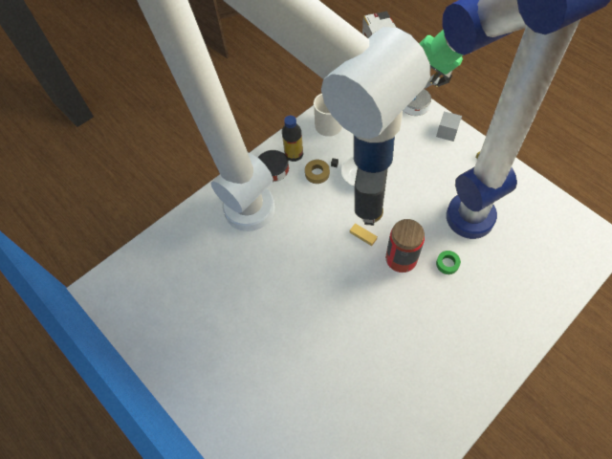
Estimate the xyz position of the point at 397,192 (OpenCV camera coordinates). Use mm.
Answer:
(238, -96, 1339)

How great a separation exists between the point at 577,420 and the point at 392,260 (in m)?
1.278

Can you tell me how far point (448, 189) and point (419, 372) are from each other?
0.487 meters

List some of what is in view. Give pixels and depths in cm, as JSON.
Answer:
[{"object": "can", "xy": [275, 163], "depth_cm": 135.7}, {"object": "cube", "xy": [448, 126], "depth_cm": 137.2}, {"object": "bottle", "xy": [292, 139], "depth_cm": 131.8}]

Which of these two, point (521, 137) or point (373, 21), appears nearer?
point (521, 137)

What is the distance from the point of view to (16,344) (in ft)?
7.131

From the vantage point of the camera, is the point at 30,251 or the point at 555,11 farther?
the point at 30,251

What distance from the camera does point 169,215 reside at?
4.386ft

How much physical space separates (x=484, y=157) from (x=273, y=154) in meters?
0.558

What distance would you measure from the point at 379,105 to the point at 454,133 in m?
0.840

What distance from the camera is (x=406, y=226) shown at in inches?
44.72

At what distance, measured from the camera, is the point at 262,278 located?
1.240 meters

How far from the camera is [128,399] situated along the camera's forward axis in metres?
0.823

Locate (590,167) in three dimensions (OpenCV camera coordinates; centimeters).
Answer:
(139.5, -30.3, 245.8)

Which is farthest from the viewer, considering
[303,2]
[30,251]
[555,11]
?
[30,251]

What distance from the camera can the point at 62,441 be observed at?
6.506 feet

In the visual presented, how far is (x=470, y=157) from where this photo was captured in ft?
4.536

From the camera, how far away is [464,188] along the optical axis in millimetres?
1149
